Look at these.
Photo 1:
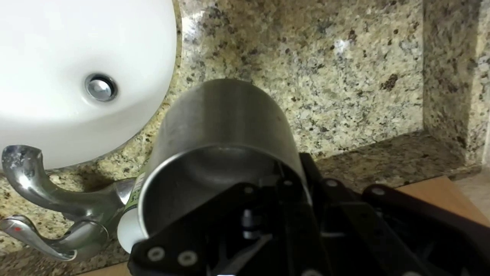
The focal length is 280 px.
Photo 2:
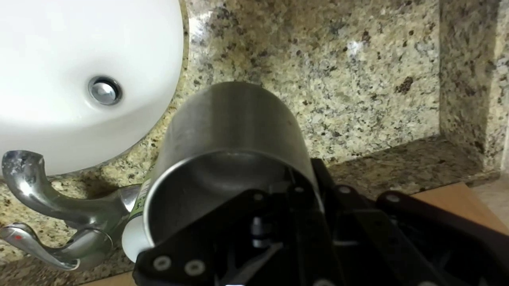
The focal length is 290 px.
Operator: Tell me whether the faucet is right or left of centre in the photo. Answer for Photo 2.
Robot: left
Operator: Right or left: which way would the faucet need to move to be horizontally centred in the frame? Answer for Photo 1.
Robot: right
